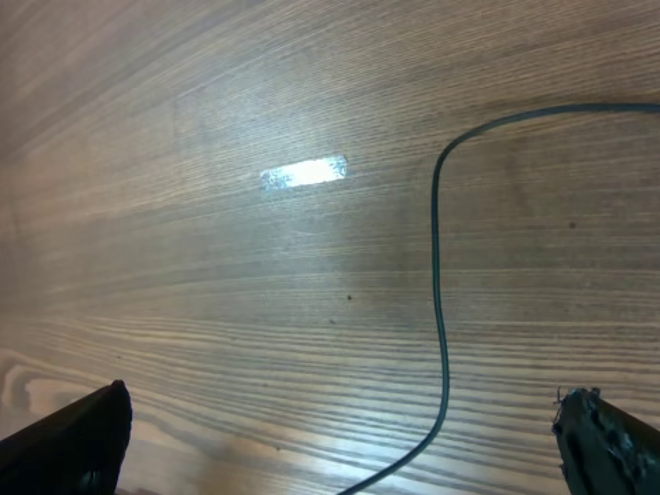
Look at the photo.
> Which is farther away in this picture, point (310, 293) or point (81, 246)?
point (81, 246)
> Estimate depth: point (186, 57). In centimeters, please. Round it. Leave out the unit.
43
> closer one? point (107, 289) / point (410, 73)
point (410, 73)
